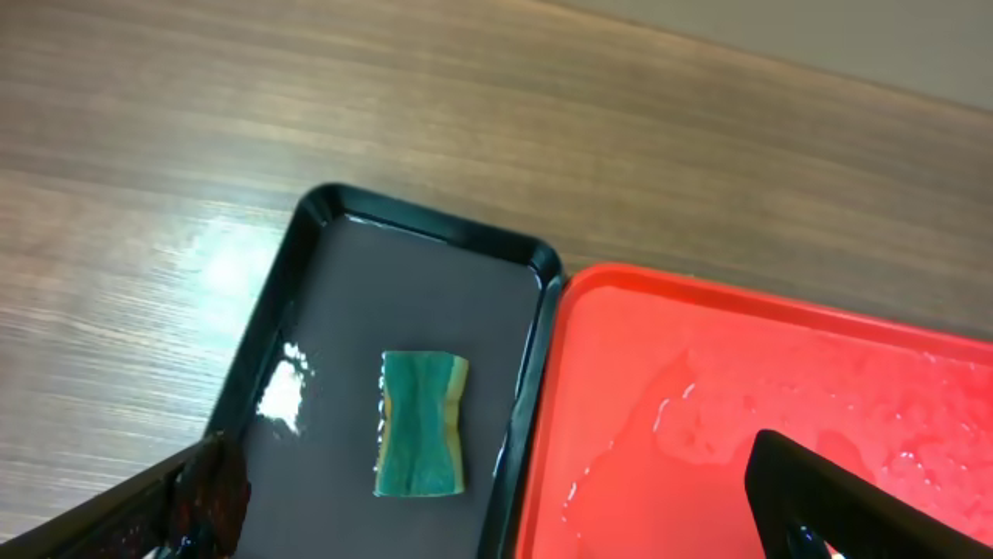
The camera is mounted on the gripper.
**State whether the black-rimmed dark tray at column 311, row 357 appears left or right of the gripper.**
left

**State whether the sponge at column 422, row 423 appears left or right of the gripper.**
left

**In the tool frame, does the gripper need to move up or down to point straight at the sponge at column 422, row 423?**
down

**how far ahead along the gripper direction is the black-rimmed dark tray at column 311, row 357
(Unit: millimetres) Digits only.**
221

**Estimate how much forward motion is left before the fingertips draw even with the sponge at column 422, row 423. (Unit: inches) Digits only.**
6.9

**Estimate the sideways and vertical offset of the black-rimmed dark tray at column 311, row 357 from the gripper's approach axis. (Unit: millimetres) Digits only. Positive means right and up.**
-130, -130

